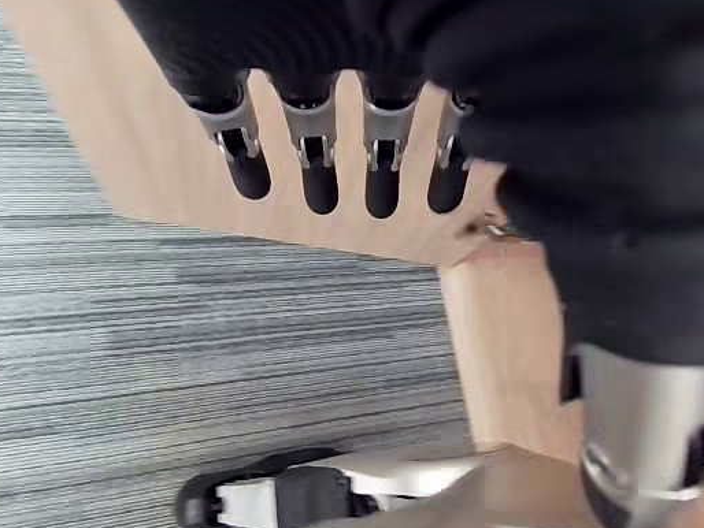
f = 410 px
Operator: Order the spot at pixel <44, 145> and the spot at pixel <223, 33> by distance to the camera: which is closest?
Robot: The spot at pixel <223, 33>.
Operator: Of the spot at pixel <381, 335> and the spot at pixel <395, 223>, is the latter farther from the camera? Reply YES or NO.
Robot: NO.
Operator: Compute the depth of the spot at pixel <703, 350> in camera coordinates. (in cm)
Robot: 4.6 cm.
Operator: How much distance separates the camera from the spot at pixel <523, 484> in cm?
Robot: 13.7 cm.
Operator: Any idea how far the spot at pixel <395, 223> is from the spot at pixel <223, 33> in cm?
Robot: 39.3 cm.
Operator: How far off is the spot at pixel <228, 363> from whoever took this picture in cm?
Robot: 51.1 cm.
